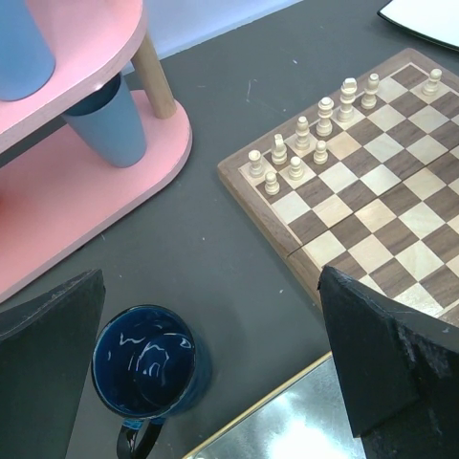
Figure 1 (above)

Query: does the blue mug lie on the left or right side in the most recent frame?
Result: left
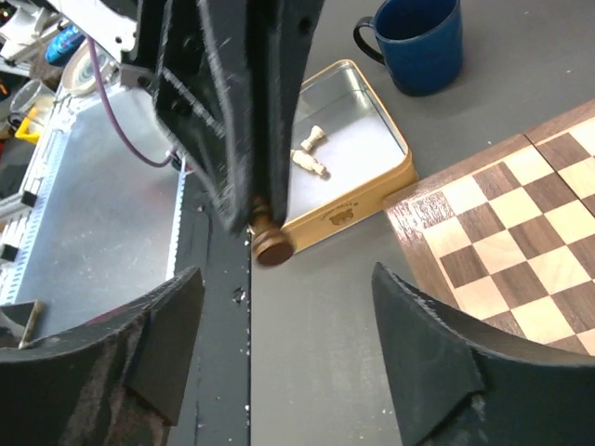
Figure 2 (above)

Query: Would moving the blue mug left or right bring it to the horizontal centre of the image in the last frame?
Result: left
